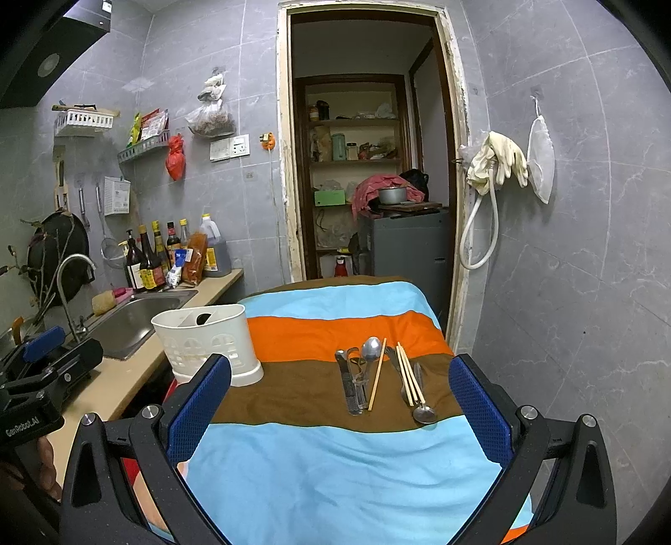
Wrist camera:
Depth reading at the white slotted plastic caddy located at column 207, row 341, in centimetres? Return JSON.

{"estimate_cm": 36.0}

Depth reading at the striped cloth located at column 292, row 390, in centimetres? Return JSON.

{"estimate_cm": 38.2}

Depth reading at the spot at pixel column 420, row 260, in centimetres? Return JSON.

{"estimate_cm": 140.9}

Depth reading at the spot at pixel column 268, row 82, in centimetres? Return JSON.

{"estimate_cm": 75.9}

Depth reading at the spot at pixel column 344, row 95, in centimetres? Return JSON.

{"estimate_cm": 188.8}

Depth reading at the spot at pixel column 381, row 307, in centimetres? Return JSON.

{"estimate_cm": 61.8}

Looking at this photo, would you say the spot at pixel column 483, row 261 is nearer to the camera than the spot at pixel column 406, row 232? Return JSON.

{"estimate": true}

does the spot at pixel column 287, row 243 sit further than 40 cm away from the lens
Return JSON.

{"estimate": true}

